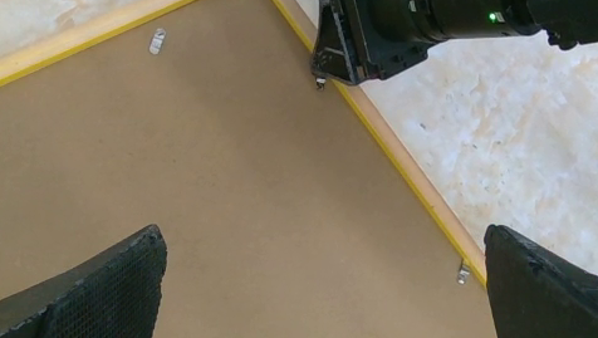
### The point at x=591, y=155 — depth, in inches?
around 21.6 inches

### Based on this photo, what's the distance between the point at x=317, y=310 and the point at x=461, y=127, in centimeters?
around 22.6 centimeters

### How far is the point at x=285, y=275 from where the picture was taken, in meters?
around 0.408 meters

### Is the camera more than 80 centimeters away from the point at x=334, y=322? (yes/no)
no

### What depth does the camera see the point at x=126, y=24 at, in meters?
around 0.435 meters

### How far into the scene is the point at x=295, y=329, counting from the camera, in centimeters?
around 39.8 centimeters

